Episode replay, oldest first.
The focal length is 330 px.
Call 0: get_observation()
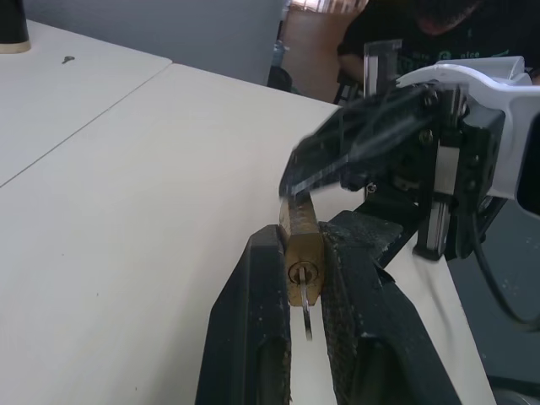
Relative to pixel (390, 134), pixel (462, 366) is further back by 11.8 centimetres.
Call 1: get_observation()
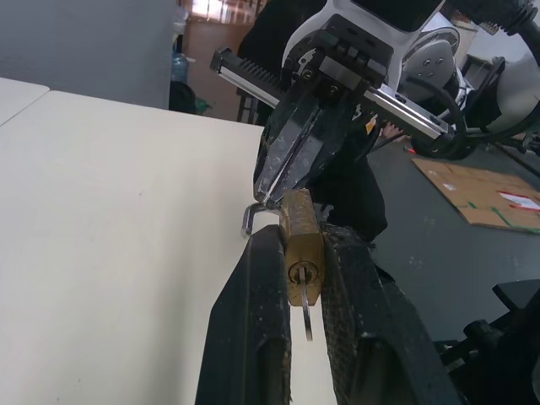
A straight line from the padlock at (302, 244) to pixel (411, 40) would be 12.9 centimetres long.
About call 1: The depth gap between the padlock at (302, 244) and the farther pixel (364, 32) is 6.2 centimetres.
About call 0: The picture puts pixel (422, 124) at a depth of 12.3 centimetres.
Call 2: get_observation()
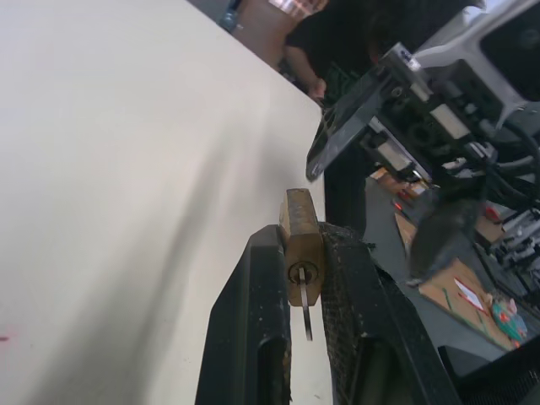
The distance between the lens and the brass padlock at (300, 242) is 8.8 centimetres.
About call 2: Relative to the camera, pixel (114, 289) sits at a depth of 15.0 centimetres.
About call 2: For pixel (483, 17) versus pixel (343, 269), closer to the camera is pixel (343, 269).
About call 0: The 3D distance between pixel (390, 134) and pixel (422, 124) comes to 2.0 centimetres.
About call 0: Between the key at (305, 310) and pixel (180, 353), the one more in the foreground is the key at (305, 310).
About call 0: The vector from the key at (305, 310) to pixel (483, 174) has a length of 8.8 centimetres.
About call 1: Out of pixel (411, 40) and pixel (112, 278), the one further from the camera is pixel (112, 278).
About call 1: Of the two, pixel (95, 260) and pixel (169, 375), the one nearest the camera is pixel (169, 375).
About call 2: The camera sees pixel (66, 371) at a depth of 12.0 centimetres.
